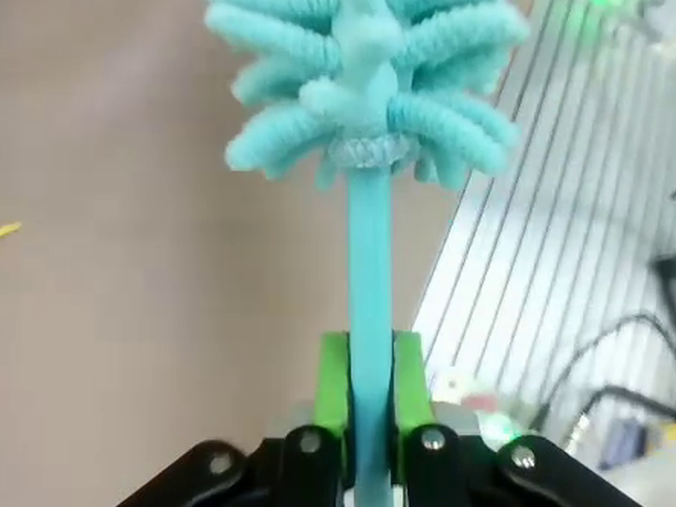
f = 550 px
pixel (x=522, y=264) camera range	620 millimeters.
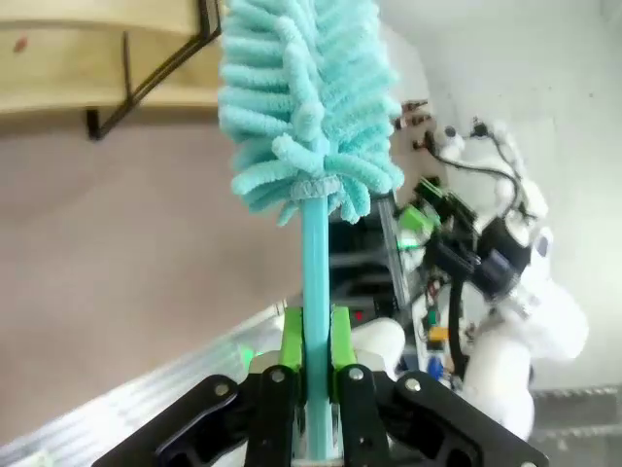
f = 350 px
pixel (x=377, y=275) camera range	2178 millimeters.
